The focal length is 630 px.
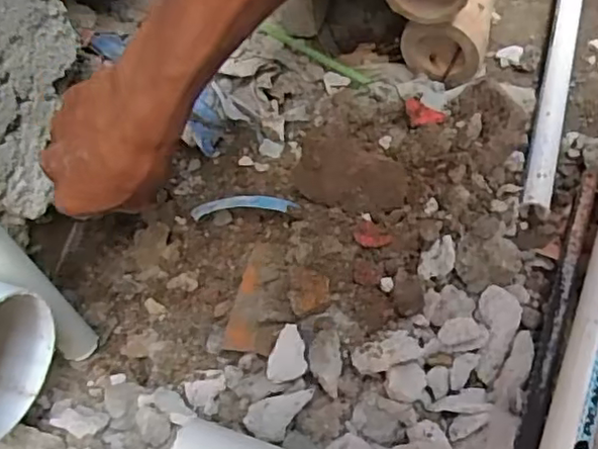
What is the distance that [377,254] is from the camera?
17.85 inches

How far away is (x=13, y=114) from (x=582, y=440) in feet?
1.359

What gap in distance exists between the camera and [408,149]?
1.582 ft

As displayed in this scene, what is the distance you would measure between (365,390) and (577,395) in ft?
0.413

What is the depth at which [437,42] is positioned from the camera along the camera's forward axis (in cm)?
55.7

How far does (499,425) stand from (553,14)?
1.356ft

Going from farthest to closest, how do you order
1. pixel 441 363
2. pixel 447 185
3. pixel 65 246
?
pixel 65 246 > pixel 447 185 > pixel 441 363

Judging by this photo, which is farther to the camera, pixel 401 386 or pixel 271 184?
pixel 271 184

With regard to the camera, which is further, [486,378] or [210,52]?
[486,378]

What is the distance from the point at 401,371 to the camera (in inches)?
15.44

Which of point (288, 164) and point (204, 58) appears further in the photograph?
point (288, 164)

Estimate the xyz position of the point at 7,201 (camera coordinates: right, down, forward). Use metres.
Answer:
(-0.208, -0.016, 0.451)

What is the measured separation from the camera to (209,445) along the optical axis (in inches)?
12.96

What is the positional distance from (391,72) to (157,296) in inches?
11.25

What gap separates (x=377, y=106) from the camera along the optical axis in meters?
0.532

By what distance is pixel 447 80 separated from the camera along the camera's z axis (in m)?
0.560

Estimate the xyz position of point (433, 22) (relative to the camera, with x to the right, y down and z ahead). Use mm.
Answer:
(109, -163, 510)

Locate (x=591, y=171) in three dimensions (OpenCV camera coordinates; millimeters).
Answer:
(229, -42, 494)

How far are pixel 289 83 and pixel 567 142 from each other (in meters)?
0.240

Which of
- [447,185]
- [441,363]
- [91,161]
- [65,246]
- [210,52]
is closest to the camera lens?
[210,52]

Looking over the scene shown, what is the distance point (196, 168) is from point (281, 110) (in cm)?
8.9

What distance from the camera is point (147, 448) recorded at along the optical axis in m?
0.402

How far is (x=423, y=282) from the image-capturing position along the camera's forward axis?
44.3cm
